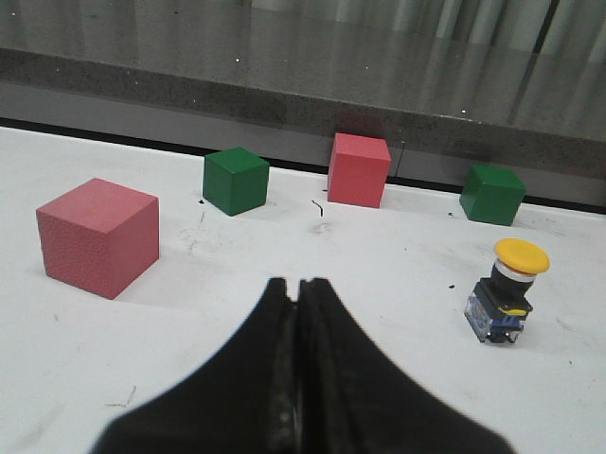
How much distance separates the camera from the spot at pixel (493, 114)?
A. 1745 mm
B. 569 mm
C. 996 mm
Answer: B
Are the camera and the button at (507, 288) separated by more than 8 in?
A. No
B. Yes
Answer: B
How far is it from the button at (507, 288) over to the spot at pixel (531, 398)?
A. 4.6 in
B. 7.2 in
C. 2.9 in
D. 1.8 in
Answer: C
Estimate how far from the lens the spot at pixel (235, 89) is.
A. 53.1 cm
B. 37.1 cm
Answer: A
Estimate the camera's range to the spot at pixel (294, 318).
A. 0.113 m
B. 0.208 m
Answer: A
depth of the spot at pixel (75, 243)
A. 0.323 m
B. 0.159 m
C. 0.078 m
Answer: A
